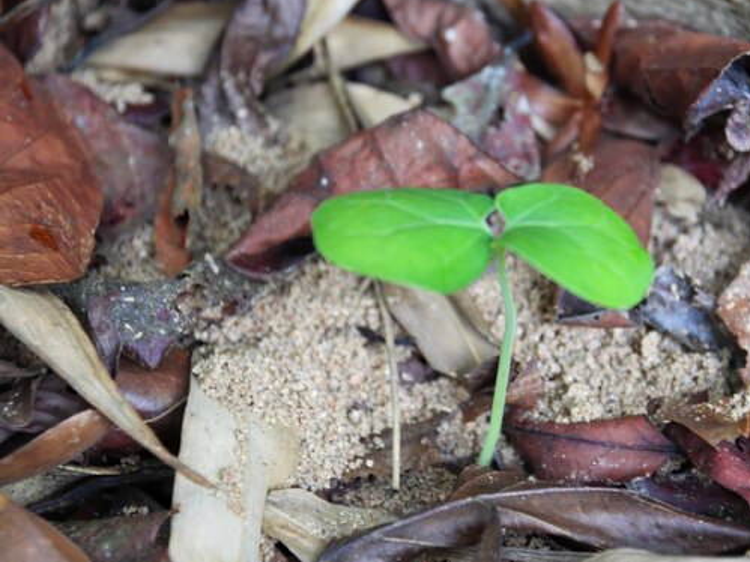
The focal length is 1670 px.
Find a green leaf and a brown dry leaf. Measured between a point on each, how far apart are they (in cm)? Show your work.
Green leaf: pixel (408, 236), depth ≈ 30.2 cm
Brown dry leaf: pixel (364, 170), depth ≈ 35.6 cm
Gap across the image ≈ 1.8 cm
Depth gap = 35.6 − 30.2 = 5.4 cm
Total distance = √(gap across the image² + depth gap²) = √(1.8² + 5.4²) = 5.7 cm
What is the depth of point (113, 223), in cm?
36.5
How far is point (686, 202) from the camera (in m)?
0.369
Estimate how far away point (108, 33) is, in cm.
39.7
